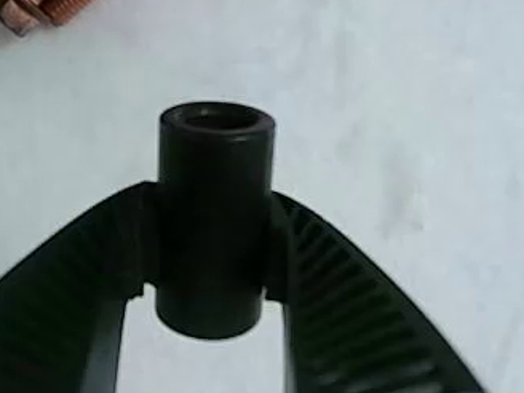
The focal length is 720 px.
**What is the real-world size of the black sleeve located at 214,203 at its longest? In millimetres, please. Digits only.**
44

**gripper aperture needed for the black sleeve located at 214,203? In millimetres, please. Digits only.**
21

